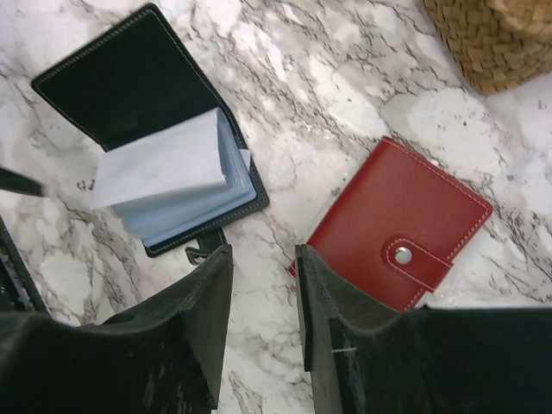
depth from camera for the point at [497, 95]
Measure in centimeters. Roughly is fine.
21
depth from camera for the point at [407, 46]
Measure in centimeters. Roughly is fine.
23
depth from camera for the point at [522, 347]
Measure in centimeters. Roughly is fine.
3
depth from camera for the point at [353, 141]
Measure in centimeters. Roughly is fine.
23
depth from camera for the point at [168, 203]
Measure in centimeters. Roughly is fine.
24
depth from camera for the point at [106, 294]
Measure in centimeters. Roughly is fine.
27
